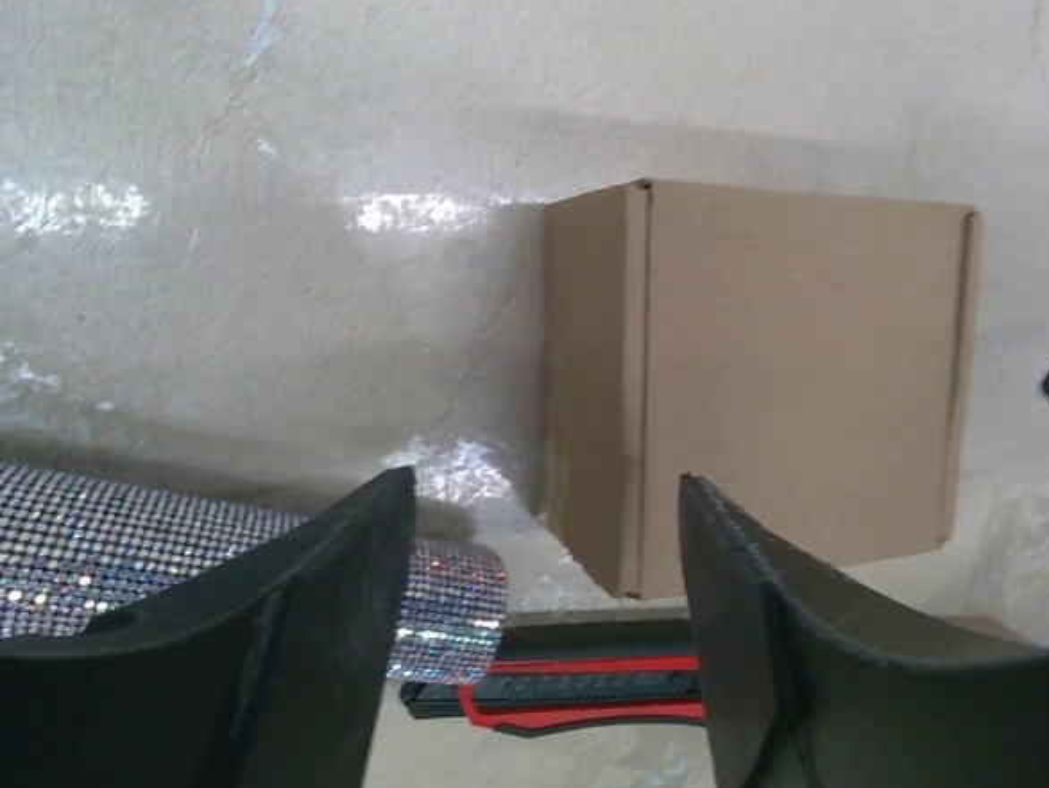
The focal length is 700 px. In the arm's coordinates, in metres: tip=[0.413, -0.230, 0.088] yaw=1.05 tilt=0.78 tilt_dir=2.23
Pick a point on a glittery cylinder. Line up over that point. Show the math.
Glittery cylinder: pixel (90, 547)
Going straight down, the gripper lands at: (471, 424)
Gap right in the picture ≈ -0.093 m
Gap up in the picture ≈ -0.014 m
Picture right, in the arm's axes = (cos(yaw), sin(yaw)) = (cos(1.05), sin(1.05)) = (0.498, 0.867)
Picture up, in the arm's axes = (-sin(yaw), cos(yaw)) = (-0.867, 0.498)
Move = gap right × picture right + gap up × picture up = -0.093 × (0.498, 0.867) + (-0.014) × (-0.867, 0.498) = (-0.034, -0.088) m
New position = tip + move = (0.413, -0.230) + (-0.034, -0.088) = (0.379, -0.318) m
Length of the move = √((-0.034)² + (-0.088)²) = 0.094 m
Already lined up (within 0.02 m)? 0.094 ≥ 0.02, so no
